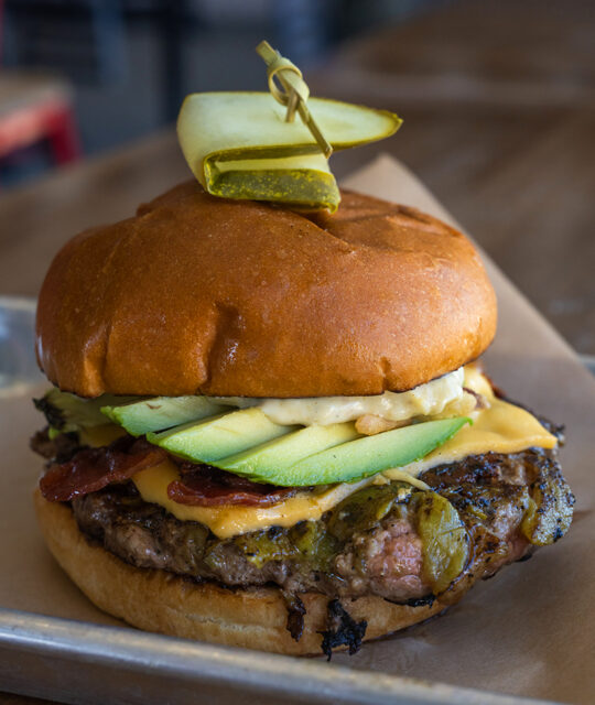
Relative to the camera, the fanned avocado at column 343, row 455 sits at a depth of 34.6 centimetres.
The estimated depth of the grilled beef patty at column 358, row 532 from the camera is 33.9 centimetres.
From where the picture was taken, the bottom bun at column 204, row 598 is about 34.8 centimetres away.
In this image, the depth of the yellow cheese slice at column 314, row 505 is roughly 34.7 centimetres.
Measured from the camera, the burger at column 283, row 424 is 34.8 centimetres away.
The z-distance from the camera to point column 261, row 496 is 34.5 centimetres.
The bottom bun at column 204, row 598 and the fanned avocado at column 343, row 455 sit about 4.8 centimetres from each other.
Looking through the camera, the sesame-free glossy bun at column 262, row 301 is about 34.0 centimetres away.
